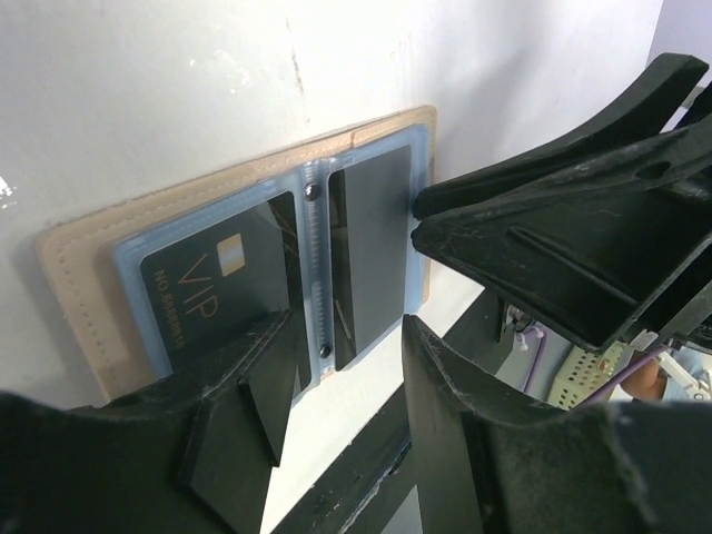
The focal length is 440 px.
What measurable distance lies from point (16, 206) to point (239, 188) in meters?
0.054

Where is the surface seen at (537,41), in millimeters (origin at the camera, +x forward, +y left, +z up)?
(253, -104, 135)

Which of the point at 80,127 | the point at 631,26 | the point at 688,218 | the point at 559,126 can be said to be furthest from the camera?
the point at 631,26

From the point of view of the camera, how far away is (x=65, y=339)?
0.104 metres

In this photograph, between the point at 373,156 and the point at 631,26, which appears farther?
the point at 631,26

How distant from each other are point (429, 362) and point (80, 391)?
8.9 cm

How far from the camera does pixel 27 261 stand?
9.3 centimetres

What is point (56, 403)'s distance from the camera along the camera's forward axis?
4.24 inches

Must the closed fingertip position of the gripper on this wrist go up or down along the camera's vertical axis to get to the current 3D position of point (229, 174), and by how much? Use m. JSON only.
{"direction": "up", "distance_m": 0.044}

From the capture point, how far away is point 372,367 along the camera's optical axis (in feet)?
0.759

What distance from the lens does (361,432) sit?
249 millimetres

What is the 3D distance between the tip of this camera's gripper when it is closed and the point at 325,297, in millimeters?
22

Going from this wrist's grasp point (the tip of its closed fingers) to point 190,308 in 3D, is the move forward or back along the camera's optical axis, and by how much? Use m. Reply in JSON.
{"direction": "back", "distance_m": 0.029}

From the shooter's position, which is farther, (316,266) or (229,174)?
(316,266)

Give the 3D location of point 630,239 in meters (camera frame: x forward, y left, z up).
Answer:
(0.148, -0.092, 0.011)

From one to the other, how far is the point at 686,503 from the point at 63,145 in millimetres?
113

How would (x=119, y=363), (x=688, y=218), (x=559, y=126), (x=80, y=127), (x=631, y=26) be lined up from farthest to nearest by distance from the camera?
(x=631, y=26) → (x=559, y=126) → (x=688, y=218) → (x=119, y=363) → (x=80, y=127)

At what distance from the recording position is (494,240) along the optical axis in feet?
0.525

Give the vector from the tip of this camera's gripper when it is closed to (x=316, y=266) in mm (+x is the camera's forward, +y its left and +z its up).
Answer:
(10, 12, 18)

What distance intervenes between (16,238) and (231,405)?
0.194 ft

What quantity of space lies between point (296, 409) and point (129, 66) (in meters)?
0.144

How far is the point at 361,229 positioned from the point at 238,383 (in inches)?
3.74

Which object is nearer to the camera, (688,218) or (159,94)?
(159,94)

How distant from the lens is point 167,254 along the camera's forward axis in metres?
0.110

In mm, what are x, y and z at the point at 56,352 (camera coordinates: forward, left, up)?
(103, 73, -19)

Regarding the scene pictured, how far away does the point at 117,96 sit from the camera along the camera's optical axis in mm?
96

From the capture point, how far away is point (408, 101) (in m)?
0.178
